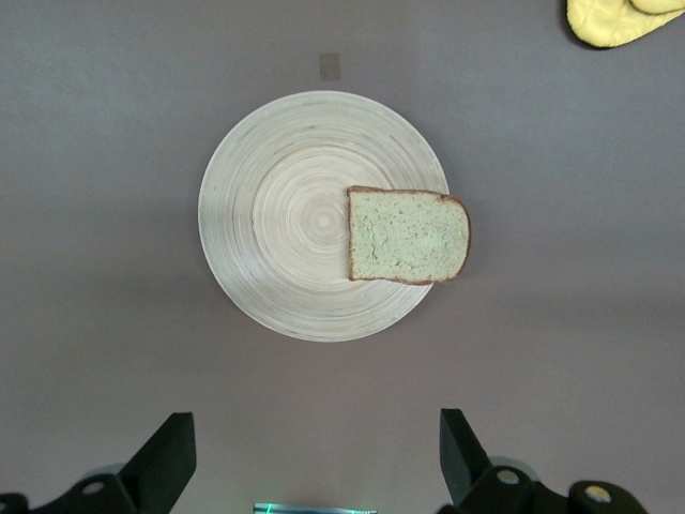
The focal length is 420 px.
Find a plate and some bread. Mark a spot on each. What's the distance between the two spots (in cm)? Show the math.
Plate: pixel (272, 209), depth ≈ 51.9 cm
Bread: pixel (410, 235), depth ≈ 48.1 cm
Gap across the image ≈ 17.0 cm
Depth gap = 51.9 - 48.1 = 3.8 cm
Straight-line distance = √(gap across the image² + depth gap²) = √(17.0² + 3.8²) = 17.4 cm
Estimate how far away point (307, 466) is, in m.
0.62
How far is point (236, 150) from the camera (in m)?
0.48
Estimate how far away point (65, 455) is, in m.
0.63
